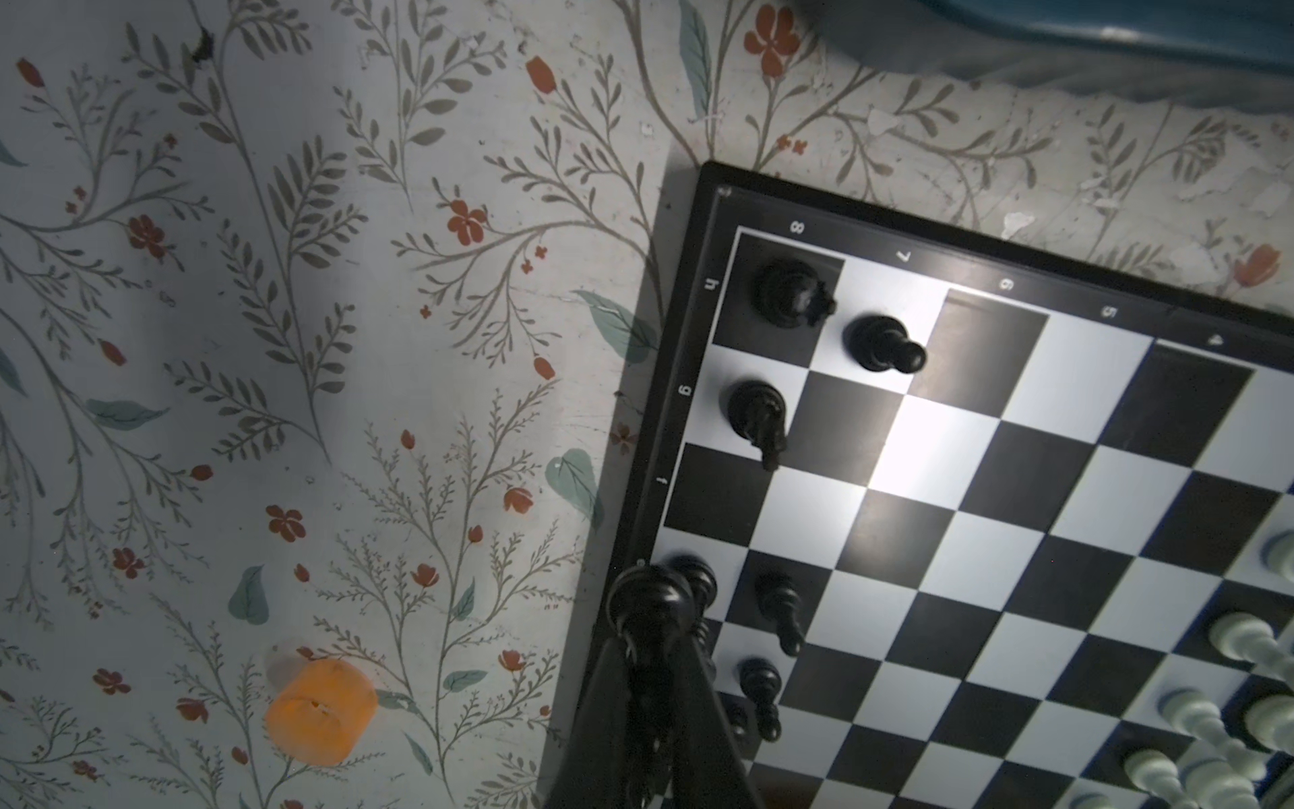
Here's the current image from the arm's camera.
Can I get the width of the small black pawn at pixel (878, 344), in centimeters?
Answer: 1.5 cm
Please report the distance between the lens and the small black pawn at pixel (878, 344). (in centimeters)
Answer: Looks like 13.0 cm.
